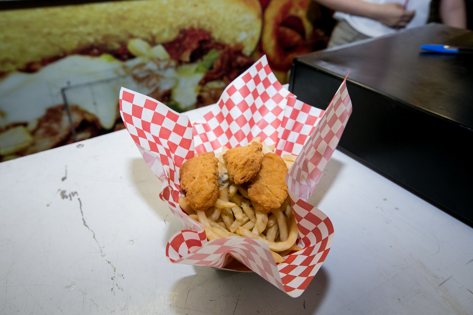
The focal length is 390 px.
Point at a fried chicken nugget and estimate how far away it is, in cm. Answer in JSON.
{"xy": [269, 184], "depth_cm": 36.7}
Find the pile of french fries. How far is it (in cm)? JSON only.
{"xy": [247, 215], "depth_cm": 37.9}
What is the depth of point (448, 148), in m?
0.411
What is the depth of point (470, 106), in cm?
43.2
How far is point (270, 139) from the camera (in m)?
0.476
